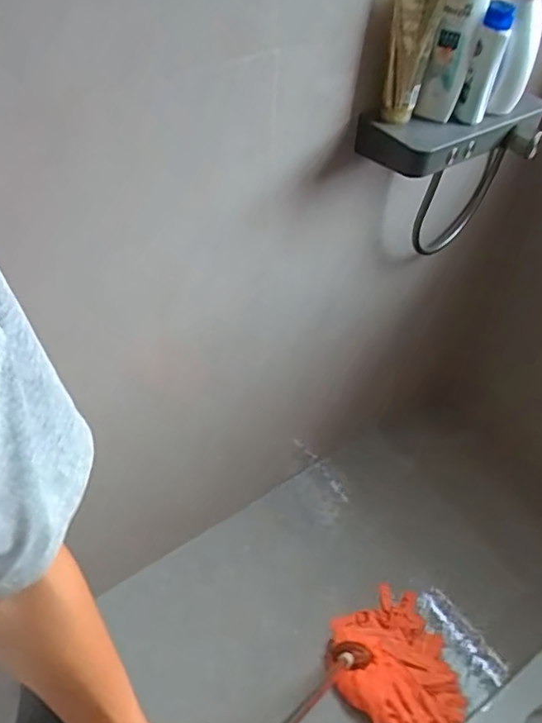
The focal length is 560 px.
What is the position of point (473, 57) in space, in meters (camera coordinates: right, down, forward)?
(0.297, -0.447, 0.826)

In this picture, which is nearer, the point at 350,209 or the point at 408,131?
the point at 408,131

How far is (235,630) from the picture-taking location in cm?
140.1

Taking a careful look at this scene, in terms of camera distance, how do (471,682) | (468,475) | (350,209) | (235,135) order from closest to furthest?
1. (235,135)
2. (350,209)
3. (471,682)
4. (468,475)

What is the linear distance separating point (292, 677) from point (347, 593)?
0.23m

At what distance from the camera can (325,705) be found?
4.201 feet

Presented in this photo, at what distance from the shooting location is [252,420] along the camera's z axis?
2025 millimetres

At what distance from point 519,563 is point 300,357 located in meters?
0.91

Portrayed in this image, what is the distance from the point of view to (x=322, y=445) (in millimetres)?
2036

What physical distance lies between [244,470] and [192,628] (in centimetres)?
80.1

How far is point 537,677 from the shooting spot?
1.38 metres

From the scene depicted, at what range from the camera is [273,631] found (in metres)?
1.39

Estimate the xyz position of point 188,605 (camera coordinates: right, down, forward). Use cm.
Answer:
(-20.7, 61.5, 142.6)

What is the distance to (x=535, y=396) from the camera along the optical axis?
5.459ft

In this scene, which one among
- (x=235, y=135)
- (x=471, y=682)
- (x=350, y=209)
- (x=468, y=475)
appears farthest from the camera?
(x=468, y=475)

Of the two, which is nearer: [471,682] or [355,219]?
[355,219]

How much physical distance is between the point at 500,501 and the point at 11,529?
1.81 meters

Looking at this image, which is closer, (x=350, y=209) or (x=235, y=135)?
(x=235, y=135)

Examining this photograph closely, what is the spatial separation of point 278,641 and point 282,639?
1.2 centimetres

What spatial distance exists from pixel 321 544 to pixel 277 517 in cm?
13.9

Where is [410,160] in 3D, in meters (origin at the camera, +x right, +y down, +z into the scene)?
(0.212, -0.305, 0.855)

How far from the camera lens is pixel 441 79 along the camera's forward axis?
2.768 ft

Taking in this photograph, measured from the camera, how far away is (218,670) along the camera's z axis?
1.36 metres
